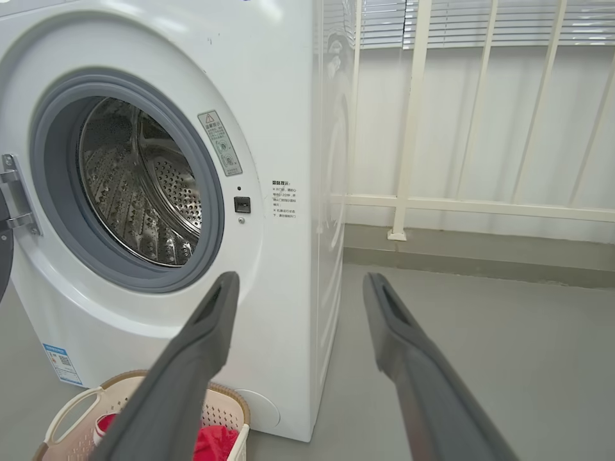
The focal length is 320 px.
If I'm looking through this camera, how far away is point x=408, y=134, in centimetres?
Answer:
Point x=408, y=134 sits about 112.0 centimeters away.
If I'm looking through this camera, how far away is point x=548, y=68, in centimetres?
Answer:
Point x=548, y=68 sits about 100.8 centimeters away.
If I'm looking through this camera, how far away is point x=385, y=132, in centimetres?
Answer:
Point x=385, y=132 sits about 121.7 centimeters away.
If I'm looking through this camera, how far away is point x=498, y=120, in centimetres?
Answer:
Point x=498, y=120 sits about 114.9 centimeters away.
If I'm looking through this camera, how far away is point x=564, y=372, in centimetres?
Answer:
Point x=564, y=372 sits about 72.6 centimeters away.
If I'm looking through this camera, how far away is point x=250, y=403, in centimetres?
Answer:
Point x=250, y=403 sits about 52.2 centimeters away.
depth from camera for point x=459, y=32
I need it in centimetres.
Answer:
104.1 centimeters from the camera.
